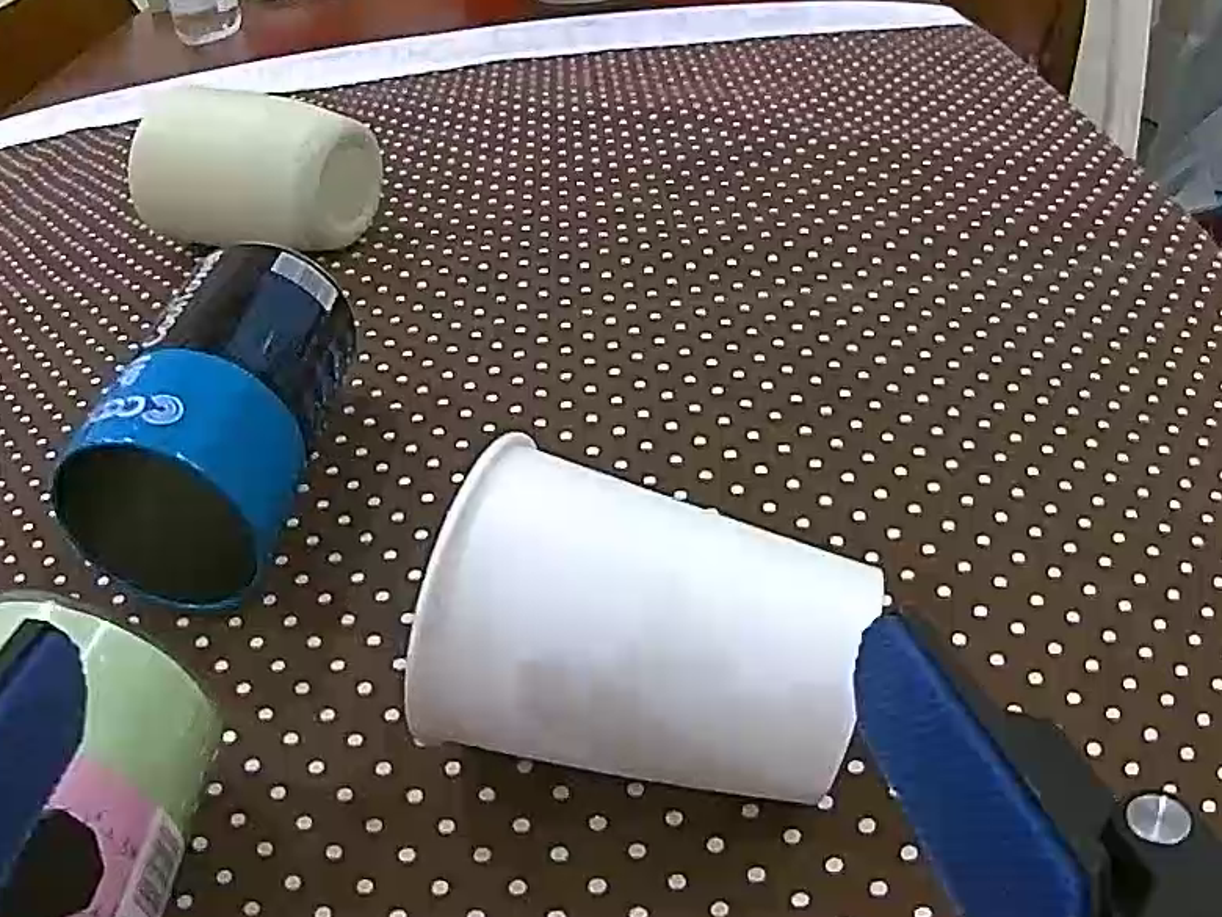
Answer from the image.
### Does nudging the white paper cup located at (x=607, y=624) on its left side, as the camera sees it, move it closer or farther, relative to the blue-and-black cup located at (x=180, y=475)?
farther

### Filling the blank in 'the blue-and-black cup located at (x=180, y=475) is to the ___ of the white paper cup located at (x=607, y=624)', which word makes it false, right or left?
right

